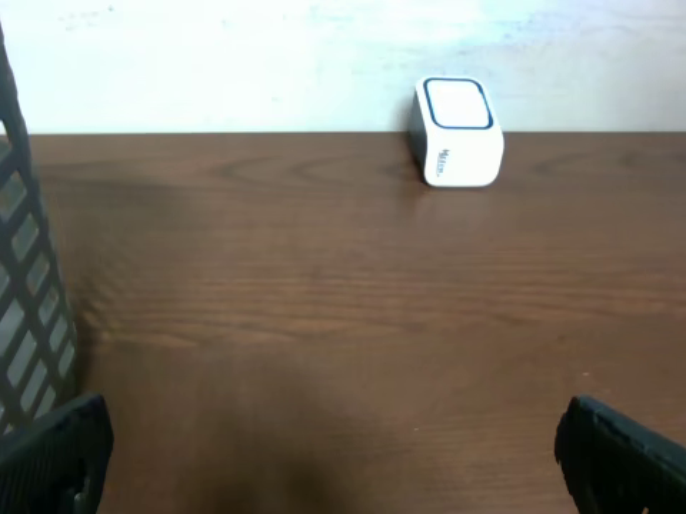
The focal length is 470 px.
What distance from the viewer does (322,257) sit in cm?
42.5

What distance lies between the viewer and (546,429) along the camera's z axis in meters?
0.32

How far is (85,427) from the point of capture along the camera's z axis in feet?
0.28

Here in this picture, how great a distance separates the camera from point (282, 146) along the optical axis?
1.865 ft

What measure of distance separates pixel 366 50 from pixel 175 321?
0.38 m

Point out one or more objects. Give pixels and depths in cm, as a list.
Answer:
- scanner (458, 132): 49.2 cm

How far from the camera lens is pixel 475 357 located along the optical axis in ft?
1.17

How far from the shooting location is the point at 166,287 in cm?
37.9

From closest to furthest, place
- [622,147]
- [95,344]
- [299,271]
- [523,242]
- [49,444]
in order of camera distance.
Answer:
[49,444] → [95,344] → [299,271] → [523,242] → [622,147]

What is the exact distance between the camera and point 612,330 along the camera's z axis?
0.39 metres

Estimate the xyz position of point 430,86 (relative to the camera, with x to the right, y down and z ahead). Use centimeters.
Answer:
(10.0, -19.4, 53.0)

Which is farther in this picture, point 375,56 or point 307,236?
point 375,56

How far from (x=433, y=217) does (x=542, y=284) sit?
0.12 meters

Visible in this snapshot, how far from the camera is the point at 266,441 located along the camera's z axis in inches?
11.43

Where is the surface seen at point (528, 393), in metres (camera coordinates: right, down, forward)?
(0.133, 0.099, 0.336)

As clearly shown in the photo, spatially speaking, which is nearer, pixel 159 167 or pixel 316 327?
pixel 316 327

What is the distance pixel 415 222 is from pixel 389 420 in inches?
8.85

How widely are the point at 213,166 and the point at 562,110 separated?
0.47 m
